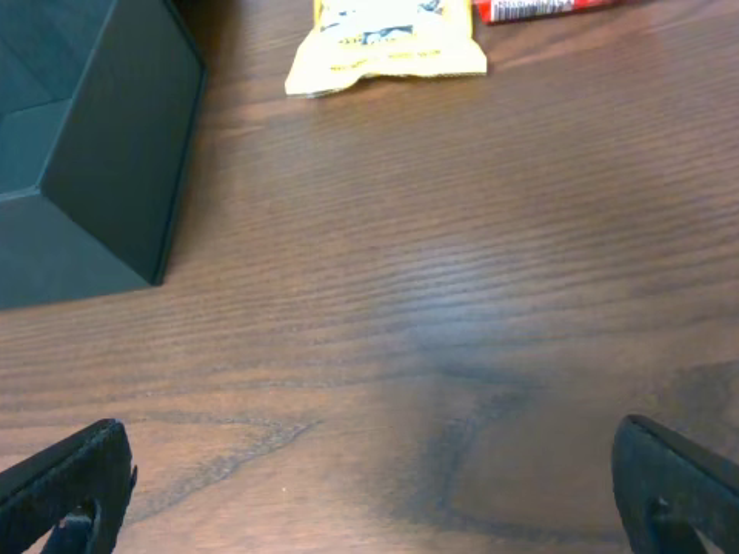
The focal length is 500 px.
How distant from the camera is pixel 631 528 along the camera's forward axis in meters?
0.089

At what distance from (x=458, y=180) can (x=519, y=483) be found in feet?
0.451

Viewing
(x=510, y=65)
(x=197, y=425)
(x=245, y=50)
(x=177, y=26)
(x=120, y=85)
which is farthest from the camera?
(x=245, y=50)

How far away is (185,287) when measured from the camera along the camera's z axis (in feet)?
0.815

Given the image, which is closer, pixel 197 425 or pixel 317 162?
pixel 197 425

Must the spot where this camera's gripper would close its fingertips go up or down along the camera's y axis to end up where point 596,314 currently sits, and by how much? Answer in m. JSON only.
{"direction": "up", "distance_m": 0.020}

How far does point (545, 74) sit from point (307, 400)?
206mm

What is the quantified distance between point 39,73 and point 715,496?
16.69 inches

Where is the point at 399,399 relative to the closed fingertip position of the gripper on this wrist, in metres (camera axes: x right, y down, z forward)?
(0.013, 0.013, 0.100)

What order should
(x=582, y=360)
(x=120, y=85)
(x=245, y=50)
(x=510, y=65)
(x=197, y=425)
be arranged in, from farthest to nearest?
(x=245, y=50) > (x=510, y=65) > (x=120, y=85) > (x=197, y=425) > (x=582, y=360)

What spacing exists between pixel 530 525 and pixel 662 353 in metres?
0.078

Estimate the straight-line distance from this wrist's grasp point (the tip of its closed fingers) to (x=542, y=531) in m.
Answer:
0.100

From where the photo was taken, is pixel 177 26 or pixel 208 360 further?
pixel 177 26

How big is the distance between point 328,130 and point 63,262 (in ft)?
0.494

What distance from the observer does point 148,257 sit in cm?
24.9

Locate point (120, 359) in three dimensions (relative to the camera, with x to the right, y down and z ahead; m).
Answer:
(-0.118, 0.039, 0.235)

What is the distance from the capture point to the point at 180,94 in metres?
0.304

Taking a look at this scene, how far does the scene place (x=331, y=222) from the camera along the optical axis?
24.7 centimetres

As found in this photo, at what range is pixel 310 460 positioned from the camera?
0.191 m

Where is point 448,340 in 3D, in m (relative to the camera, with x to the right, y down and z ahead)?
(0.032, 0.026, 0.202)

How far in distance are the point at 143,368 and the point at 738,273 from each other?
0.251m

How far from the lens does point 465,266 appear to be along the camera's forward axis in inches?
8.56

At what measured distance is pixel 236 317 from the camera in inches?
9.15

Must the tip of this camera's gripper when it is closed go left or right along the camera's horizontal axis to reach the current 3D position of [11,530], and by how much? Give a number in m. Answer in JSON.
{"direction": "left", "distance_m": 0.046}

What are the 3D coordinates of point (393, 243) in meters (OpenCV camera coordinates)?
(0.011, -0.015, 0.232)

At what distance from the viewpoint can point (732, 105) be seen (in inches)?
8.94

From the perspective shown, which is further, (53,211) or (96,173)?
(96,173)
